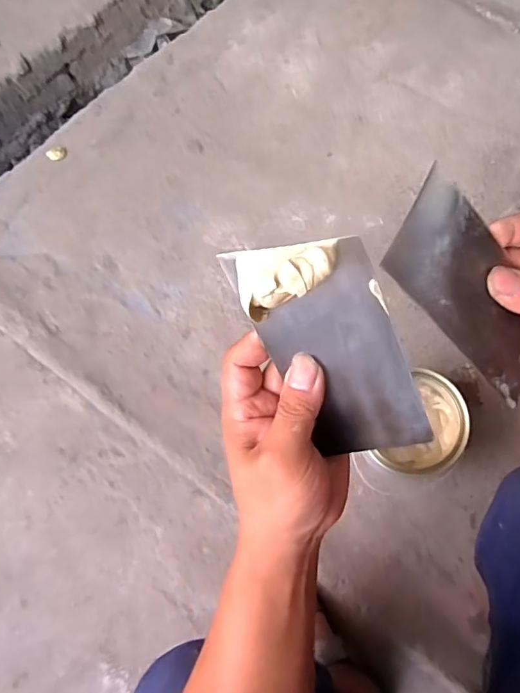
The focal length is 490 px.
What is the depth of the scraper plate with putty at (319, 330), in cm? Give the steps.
Endpoints: (285, 246), (362, 451)
Actual span ≈ 11.6 cm
Span in pixels = √((362 − 285)² + (451 − 246)²) = 219 px
Distance from the camera = focal length × actual span / span in pixels = 490 × 11.6 / 219 = 26.0 cm
